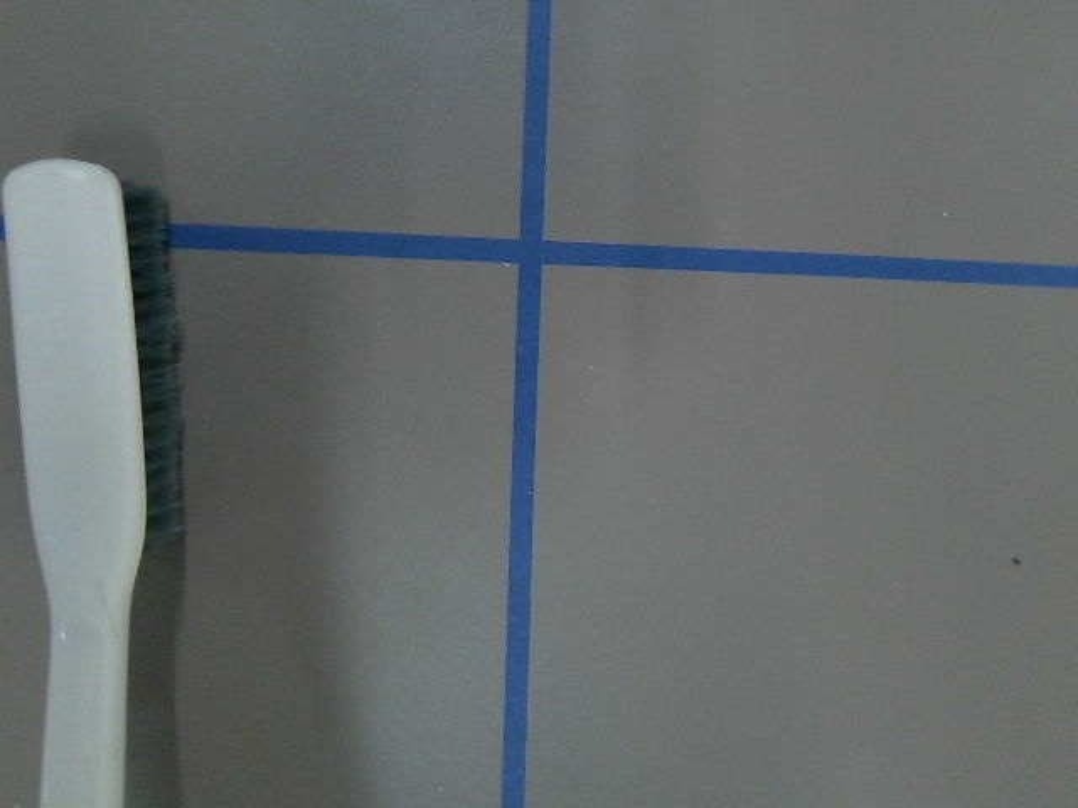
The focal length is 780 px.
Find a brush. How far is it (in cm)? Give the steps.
Position in the image: (95, 327)
Edge pixels: (28, 487), (179, 477)
Span in the image = √((179 − 28)² + (487 − 477)²) = 151 px
Actual span ≈ 5.6 cm
Distance = focal length × actual span ÷ span in the image = 780 × 5.6 ÷ 151 = 28.9 cm
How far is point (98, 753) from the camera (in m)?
0.263
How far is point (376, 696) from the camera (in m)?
0.333
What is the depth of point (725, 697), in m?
0.350
